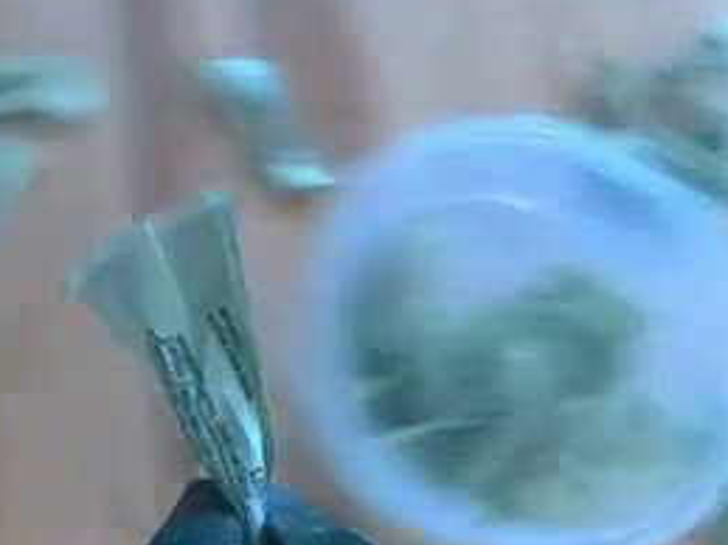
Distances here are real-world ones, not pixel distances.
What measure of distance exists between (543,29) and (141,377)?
0.642ft

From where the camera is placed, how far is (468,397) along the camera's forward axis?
23.2cm

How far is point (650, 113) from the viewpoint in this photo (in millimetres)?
348

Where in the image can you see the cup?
(535, 360)

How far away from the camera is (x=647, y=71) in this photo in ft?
1.173

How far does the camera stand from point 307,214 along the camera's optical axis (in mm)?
308

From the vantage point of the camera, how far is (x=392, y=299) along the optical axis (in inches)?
9.09

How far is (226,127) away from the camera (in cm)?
31.4

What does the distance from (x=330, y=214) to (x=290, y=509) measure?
0.714 ft

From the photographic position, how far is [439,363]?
23.3 centimetres

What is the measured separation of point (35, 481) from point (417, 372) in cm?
11.6

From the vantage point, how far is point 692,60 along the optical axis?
36.4 cm

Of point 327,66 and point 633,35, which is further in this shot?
point 633,35

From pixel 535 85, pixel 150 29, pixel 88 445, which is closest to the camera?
pixel 88 445

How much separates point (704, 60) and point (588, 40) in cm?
4.1

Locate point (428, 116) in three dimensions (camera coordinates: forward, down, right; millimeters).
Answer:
(333, -53, 20)

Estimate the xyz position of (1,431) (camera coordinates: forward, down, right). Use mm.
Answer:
(256, 47, -108)

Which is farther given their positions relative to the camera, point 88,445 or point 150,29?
point 150,29
